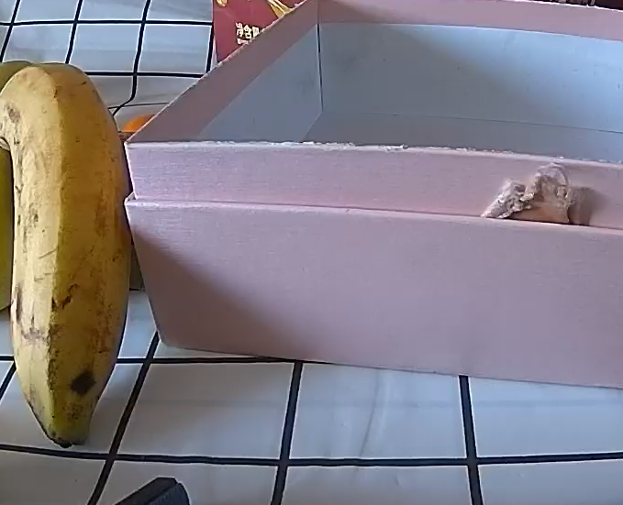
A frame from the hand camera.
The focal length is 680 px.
Quick one: how much further out is pixel 535,89 than pixel 335,260? Use mm. No need to be exact.
146

What's nearer the camera in this picture, pixel 583,64 or pixel 330,234?
pixel 330,234

Tell me the distance from the camera to pixel 385,234. Use mm. No need to be exact.
164

Give me the depth of pixel 503,449. Use mm. No need to be exact.
160

Say the depth of pixel 250,419. Use mm. No need to be exact.
178

